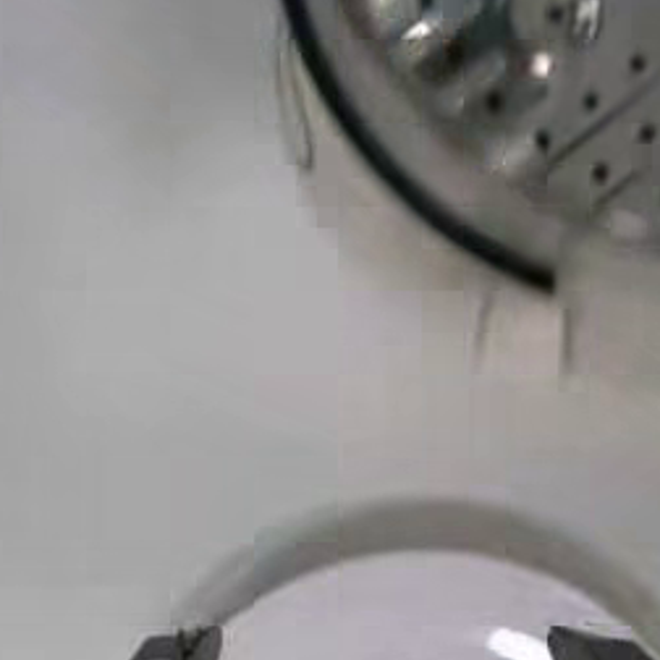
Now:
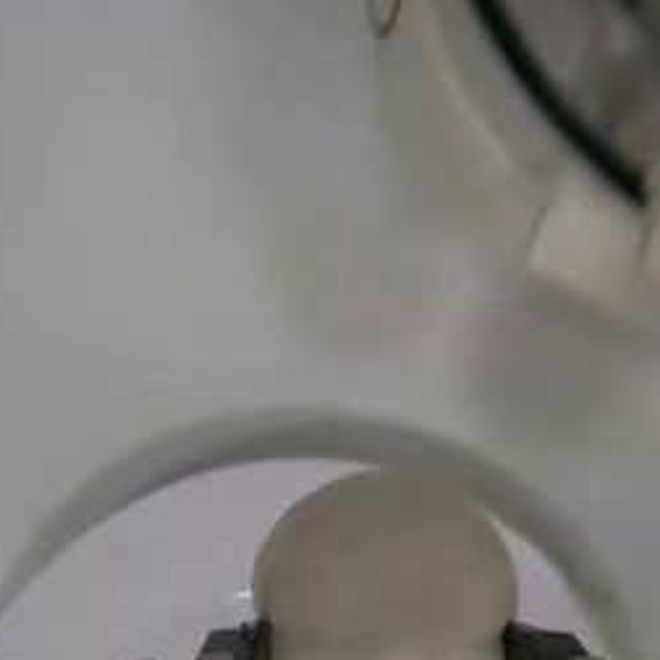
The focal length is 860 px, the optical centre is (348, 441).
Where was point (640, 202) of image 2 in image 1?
[562, 294]
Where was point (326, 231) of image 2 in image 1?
[304, 346]
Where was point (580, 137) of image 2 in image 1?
[493, 254]
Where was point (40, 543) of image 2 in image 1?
out of view
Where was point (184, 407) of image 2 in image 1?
[224, 539]
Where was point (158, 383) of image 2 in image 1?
[195, 525]
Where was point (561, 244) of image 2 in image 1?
[505, 343]
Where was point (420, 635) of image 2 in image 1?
out of view
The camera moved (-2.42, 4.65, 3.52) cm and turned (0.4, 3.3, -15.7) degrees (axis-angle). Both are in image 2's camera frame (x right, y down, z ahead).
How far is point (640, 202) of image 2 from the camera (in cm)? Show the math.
Same point in image 1: (562, 294)
Lens distortion: small
With the camera's turn undone = (562, 294) rotated by (-0.4, -3.3, 15.7) degrees = (541, 358)
Parallax in y = 358 - 202 = 156 px
Pixels from centre = 358 - 441 = -83 px
Depth = (focal length * move down - pixels from centre * move ahead) / parallax = (860 * 4.65 - (-83) * 3.52) / 156 = (3999 - (-292.16)) / 156 = 4291.16 / 156 = 27.5 cm
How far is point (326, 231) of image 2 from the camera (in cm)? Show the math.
Same point in image 1: (304, 346)
Lens distortion: small
With the camera's turn undone = (304, 346) rotated by (-0.4, -3.3, 15.7) degrees = (281, 337)
Parallax in y = 337 - 231 = 106 px
Pixels from centre = 337 - 441 = -104 px
Depth = (focal length * move down - pixels from centre * move ahead) / parallax = (860 * 4.65 - (-104) * 3.52) / 106 = (3999 - (-366.08)) / 106 = 4365.08 / 106 = 41.2 cm
